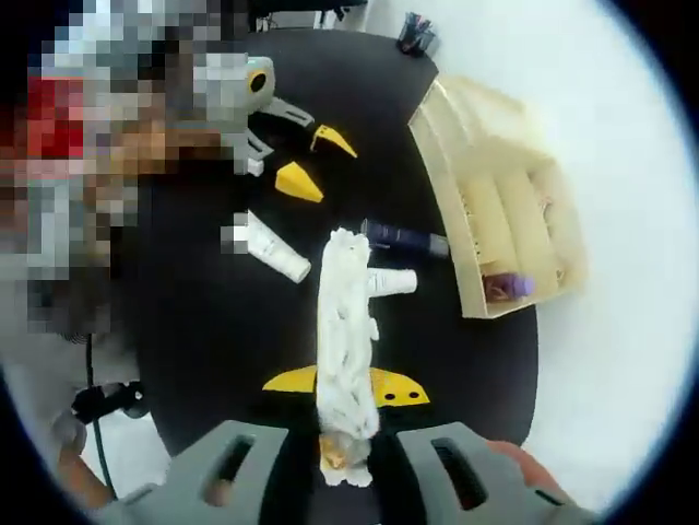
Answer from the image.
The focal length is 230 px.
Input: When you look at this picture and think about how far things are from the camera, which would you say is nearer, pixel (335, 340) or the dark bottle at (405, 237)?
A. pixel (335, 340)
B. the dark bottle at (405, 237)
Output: A. pixel (335, 340)
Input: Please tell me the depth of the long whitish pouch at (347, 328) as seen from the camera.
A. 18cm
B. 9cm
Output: B. 9cm
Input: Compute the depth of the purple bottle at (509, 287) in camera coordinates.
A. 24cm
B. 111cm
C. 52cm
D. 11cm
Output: A. 24cm
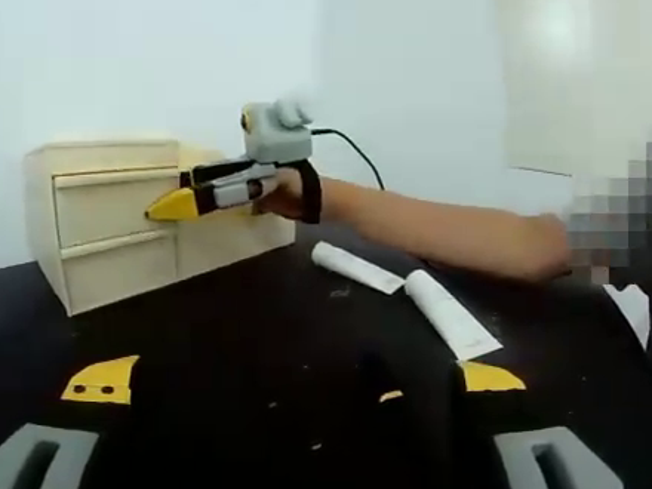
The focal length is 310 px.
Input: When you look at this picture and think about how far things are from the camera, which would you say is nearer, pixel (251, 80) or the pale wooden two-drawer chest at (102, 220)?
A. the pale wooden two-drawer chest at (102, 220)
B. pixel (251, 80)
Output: A. the pale wooden two-drawer chest at (102, 220)
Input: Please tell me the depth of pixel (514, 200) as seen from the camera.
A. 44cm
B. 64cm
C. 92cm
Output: B. 64cm
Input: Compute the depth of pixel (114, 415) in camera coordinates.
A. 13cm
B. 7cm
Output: B. 7cm
